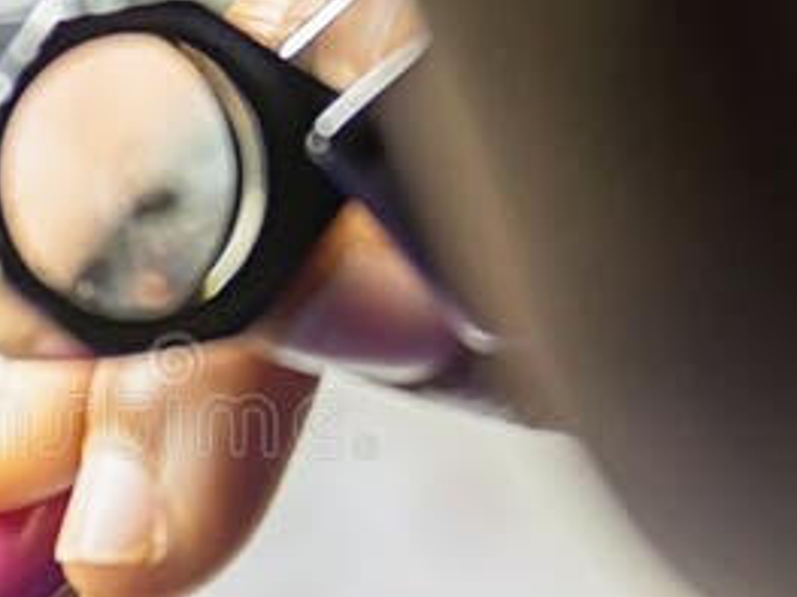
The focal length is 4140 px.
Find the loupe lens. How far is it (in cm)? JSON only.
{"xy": [125, 177], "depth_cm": 33.6}
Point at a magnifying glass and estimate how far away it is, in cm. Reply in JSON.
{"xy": [131, 171], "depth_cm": 33.6}
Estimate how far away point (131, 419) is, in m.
0.356
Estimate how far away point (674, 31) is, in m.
0.301
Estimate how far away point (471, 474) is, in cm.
55.8
